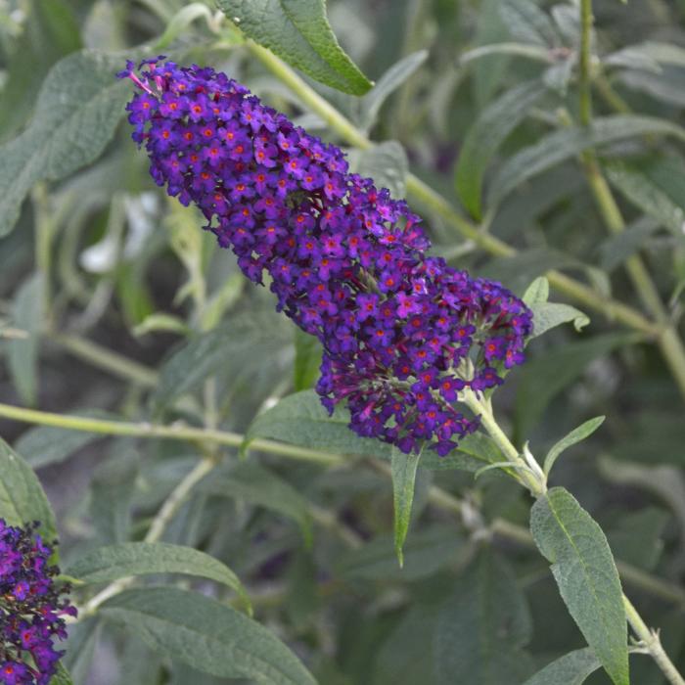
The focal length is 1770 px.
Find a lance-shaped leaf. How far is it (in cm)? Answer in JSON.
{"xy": [205, 636], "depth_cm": 57.5}
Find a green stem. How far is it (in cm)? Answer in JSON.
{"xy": [442, 205], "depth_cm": 70.6}
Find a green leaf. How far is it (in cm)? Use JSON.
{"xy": [342, 439], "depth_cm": 56.6}
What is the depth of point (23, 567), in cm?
53.7
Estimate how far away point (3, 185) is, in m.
0.628
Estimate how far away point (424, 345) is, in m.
0.512
